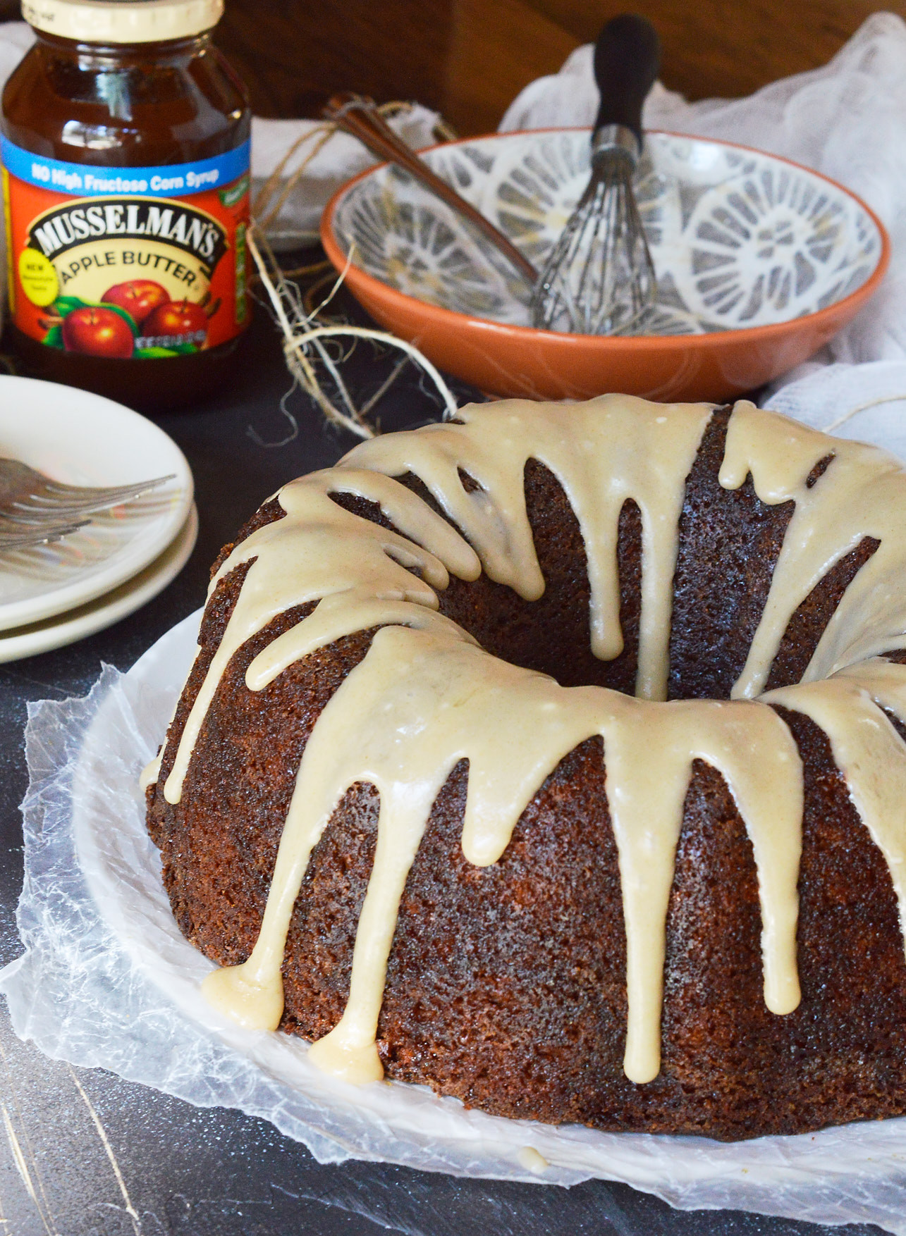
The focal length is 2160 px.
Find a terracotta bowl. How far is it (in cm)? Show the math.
Location: (702, 242)
Endpoints: (331, 257), (880, 272)
Size in the image = √((880 - 331)² + (272 - 257)²) = 549 px
Real size ≈ 17.5 cm
Distance from the camera = focal length · real size / size in the image = 2160 · 17.5 / 549 = 68.9 cm
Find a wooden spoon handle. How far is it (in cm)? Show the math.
Location: (418, 168)
Endpoints: (334, 96), (536, 275)
Size in the image = √((536 - 334)² + (275 - 96)²) = 270 px
Real size ≈ 8.5 cm
Distance from the camera = focal length · real size / size in the image = 2160 · 8.5 / 270 = 68.0 cm
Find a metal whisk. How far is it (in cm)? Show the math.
Location: (605, 209)
Endpoints: (586, 332), (633, 14)
Size in the image = √((633 - 586)² + (332 - 14)²) = 321 px
Real size ≈ 10.1 cm
Distance from the camera = focal length · real size / size in the image = 2160 · 10.1 / 321 = 68.0 cm
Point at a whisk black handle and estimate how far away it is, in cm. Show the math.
Location: (625, 70)
Endpoints: (620, 124), (632, 13)
Size in the image = √((632 - 620)² + (124 - 13)²) = 112 px
Real size ≈ 3.6 cm
Distance from the camera = focal length · real size / size in the image = 2160 · 3.6 / 112 = 69.4 cm
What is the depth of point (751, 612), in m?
0.523
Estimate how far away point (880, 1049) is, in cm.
45.2
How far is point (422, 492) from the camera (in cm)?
50.6
